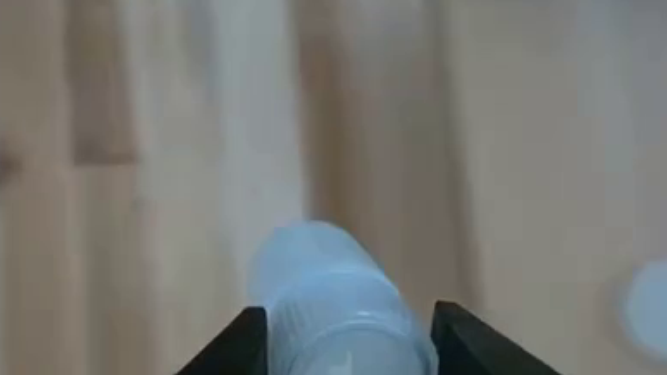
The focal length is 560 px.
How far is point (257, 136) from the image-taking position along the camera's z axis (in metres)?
0.329

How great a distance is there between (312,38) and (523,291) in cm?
21.7

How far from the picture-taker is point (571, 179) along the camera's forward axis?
0.648 ft

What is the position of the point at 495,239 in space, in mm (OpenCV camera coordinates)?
(52, 18, 188)

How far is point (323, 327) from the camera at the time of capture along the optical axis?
0.090 m

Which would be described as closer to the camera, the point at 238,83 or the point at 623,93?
the point at 623,93

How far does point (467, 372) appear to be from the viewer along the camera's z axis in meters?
0.076

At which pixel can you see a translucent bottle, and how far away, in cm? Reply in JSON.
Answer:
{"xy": [336, 353], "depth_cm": 9.0}

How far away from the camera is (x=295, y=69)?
0.342 m

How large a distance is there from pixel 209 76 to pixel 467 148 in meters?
0.188

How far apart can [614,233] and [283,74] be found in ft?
0.679

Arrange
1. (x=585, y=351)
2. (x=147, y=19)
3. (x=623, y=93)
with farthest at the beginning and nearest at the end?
(x=147, y=19) → (x=623, y=93) → (x=585, y=351)

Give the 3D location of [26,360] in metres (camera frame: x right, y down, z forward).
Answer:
(-0.164, 0.092, 0.278)

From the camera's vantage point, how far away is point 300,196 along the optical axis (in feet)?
1.077

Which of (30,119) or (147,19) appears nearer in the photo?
(30,119)

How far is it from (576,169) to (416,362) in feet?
0.429

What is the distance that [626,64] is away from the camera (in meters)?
0.210

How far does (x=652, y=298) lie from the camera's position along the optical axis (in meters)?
0.195
